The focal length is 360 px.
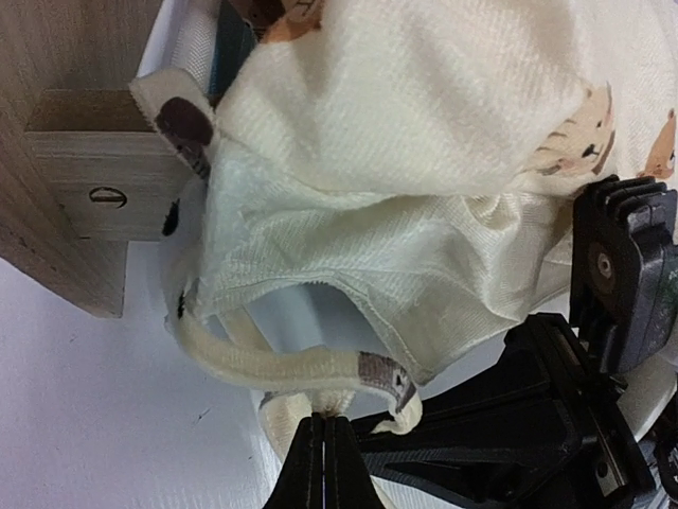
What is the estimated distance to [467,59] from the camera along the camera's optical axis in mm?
48

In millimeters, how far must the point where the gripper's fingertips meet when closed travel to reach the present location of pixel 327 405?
9

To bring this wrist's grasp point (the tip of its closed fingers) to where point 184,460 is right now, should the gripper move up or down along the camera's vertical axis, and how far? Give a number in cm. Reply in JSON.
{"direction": "down", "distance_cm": 4.9}

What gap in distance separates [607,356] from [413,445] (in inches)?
2.76

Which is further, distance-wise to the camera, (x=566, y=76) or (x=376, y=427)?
(x=376, y=427)

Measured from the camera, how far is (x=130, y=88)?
63mm

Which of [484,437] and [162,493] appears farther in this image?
[162,493]

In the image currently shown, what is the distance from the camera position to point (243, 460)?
0.153 meters

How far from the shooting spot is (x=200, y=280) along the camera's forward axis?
0.075 m

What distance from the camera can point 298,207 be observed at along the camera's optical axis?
0.070 m

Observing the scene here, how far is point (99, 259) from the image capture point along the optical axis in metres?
0.118

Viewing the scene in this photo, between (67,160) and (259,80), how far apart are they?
48 mm

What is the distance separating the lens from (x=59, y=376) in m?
0.135

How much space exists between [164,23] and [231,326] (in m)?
0.240

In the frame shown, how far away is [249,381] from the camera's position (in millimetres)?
92

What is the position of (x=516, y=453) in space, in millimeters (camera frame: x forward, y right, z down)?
(94, 62, 67)

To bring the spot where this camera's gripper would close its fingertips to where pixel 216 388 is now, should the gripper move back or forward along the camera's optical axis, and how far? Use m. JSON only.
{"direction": "forward", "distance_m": 0.068}

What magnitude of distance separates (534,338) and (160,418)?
0.169 meters

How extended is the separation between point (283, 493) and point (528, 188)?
0.092 meters

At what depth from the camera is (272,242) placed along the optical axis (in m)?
0.092

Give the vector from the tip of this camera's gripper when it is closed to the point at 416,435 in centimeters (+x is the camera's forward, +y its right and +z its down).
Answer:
(1.9, 3.1, 1.2)

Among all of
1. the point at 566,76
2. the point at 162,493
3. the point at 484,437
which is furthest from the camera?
the point at 162,493

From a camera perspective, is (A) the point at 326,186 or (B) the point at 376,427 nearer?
(A) the point at 326,186

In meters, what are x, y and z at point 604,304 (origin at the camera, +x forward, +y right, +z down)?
(0.080, 0.078, 0.016)

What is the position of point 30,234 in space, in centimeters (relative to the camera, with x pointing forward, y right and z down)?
(6.4, -6.9, -0.3)

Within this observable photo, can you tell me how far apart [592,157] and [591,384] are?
8.9 cm

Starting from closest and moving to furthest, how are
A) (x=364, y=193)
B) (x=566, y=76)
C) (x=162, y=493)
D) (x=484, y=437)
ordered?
(x=566, y=76) < (x=364, y=193) < (x=484, y=437) < (x=162, y=493)
